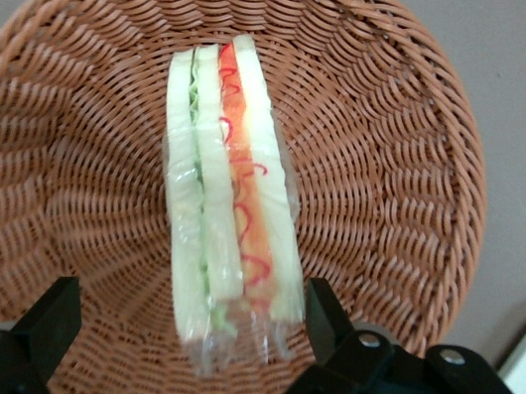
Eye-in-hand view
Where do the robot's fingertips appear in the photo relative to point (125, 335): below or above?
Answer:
above
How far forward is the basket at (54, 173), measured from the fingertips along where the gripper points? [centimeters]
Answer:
9.2
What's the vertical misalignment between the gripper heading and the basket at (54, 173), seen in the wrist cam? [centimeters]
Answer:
3.0 up
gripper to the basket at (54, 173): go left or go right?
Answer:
left
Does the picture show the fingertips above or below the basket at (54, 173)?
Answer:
below
